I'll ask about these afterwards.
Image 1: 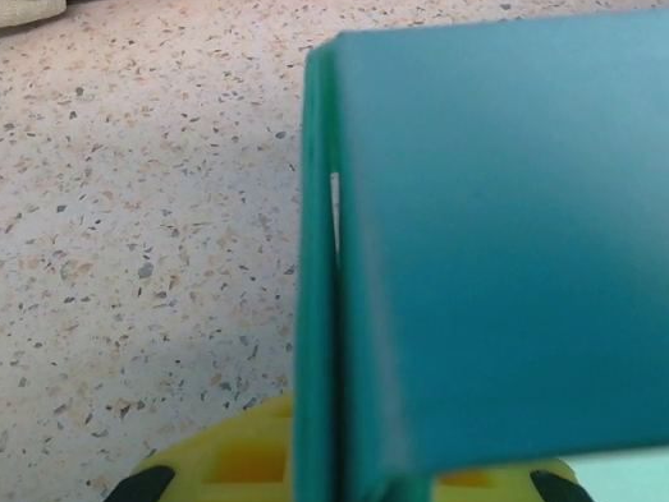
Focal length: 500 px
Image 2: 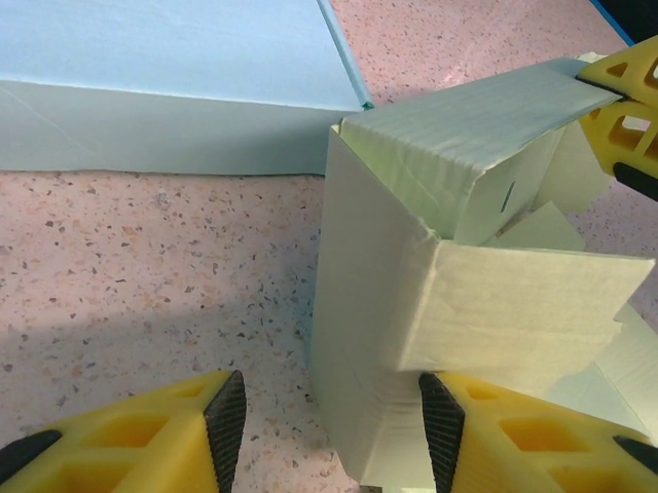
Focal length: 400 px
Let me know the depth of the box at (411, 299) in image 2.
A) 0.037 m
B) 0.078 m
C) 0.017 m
B
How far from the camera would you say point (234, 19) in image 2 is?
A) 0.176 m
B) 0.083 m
A
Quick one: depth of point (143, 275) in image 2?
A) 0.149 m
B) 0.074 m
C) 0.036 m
A
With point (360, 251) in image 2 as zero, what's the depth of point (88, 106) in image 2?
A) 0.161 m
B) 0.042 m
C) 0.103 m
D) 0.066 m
B
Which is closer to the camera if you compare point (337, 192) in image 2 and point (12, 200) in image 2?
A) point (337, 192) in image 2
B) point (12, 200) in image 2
A
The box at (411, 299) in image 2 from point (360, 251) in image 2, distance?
0.020 m
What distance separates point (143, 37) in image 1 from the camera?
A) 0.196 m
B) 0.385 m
A
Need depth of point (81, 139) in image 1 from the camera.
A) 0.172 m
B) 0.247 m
A
